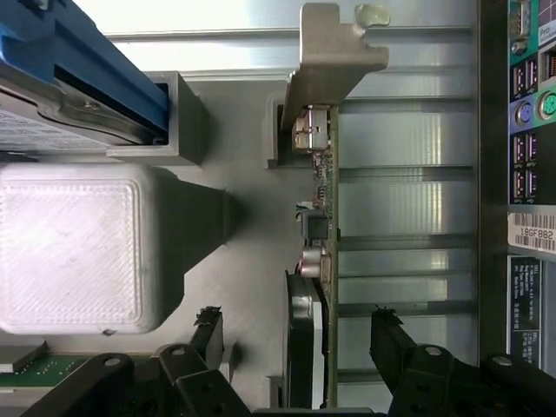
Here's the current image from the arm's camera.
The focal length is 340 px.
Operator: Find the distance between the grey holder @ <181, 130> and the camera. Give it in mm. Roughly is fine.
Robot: Approximately 157 mm.
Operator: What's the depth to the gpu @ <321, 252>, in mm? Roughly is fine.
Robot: The camera is 121 mm from the gpu @ <321, 252>.
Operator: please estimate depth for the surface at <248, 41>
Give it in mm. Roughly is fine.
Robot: 195 mm or so.
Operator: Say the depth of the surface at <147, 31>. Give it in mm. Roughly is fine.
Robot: I'd estimate 196 mm.
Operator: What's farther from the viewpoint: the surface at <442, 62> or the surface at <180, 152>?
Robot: That's the surface at <442, 62>.
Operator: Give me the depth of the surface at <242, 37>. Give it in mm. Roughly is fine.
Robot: Maybe 195 mm.
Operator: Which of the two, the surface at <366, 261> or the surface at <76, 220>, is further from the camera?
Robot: The surface at <366, 261> is farther.
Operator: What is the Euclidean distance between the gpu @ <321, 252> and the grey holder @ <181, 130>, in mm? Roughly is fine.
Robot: The distance is about 87 mm.
